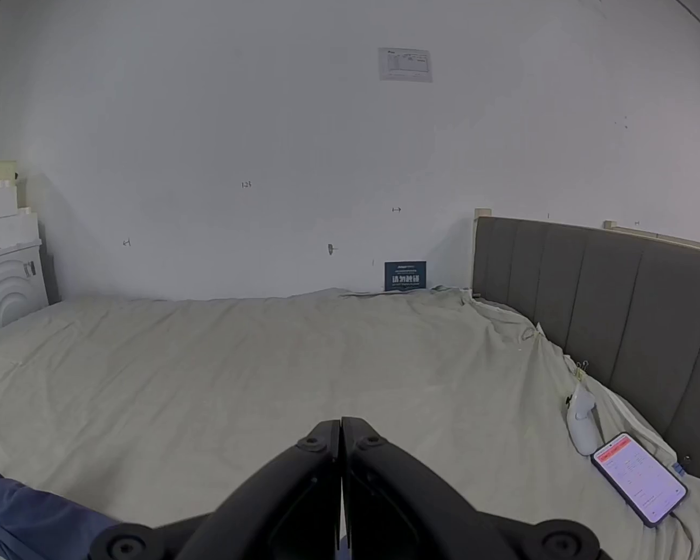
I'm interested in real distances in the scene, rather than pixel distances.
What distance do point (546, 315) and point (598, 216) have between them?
1071mm

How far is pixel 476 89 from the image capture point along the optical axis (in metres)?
1.093

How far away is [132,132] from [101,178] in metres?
0.285

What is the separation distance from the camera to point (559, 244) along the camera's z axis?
600 mm

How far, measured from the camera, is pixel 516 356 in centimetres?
58.8

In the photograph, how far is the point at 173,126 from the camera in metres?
1.095

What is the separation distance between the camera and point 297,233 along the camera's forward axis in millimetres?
1219

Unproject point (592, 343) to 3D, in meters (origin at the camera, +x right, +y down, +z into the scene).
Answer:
(0.477, 0.121, 0.471)

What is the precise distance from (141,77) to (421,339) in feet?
5.352

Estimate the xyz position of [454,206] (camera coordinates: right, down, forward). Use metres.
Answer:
(0.436, -0.307, 1.209)

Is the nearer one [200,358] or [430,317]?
[200,358]

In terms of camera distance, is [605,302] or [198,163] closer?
[605,302]

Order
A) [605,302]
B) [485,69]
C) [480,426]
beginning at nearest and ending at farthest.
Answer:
[480,426]
[605,302]
[485,69]

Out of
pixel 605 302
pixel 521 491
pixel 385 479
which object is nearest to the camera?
pixel 385 479

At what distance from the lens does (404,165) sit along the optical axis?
1170mm

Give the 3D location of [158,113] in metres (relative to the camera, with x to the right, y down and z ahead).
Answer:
(-0.856, -0.755, 1.073)

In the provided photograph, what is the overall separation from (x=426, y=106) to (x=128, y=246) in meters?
1.471

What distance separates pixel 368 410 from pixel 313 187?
929 millimetres

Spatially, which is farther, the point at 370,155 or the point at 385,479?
the point at 370,155

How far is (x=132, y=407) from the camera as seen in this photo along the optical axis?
449mm

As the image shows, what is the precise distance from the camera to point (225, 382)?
22.16 inches

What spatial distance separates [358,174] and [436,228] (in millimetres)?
387

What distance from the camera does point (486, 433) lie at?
0.398 metres
